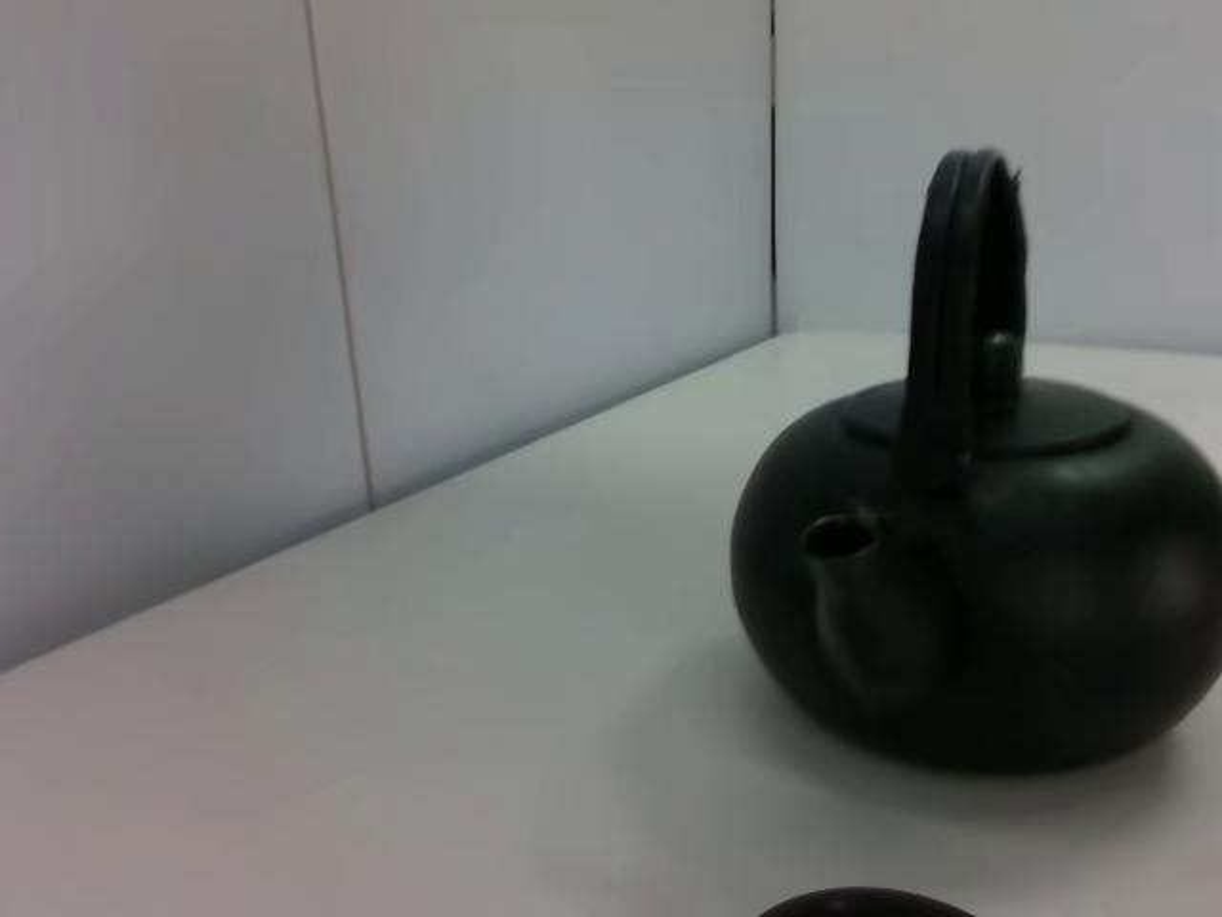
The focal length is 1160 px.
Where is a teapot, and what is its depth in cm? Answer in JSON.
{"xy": [982, 583], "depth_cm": 26.9}
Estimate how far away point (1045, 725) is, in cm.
27.8
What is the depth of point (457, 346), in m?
0.599
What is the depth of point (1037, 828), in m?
0.283
